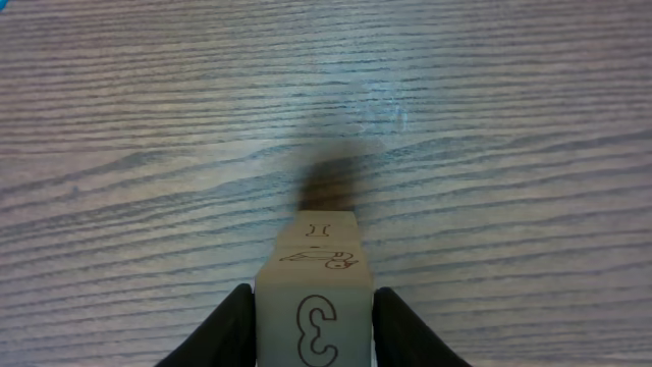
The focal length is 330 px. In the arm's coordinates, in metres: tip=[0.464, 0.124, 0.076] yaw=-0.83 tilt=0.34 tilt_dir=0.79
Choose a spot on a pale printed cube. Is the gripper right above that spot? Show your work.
Pale printed cube: at (313, 305)
Where the gripper would land: (322, 303)
Gap right in the picture ≈ -0.002 m
Gap up in the picture ≈ 0.003 m
Picture right, in the arm's axes = (cos(yaw), sin(yaw)) = (cos(-0.83), sin(-0.83)) = (0.675, -0.738)
Picture up, in the arm's axes = (-sin(yaw), cos(yaw)) = (0.738, 0.675)
Move = gap right · picture right + gap up · picture up = -0.002 · (0.675, -0.738) + 0.003 · (0.738, 0.675) = (0.001, 0.004) m
Goal = tip + move = (0.464, 0.124) + (0.001, 0.004) = (0.465, 0.128) m
Distance to move = √(0.001² + 0.004²) = 0.004 m
Lined up (within 0.02 m)? 0.004 < 0.02, so yes
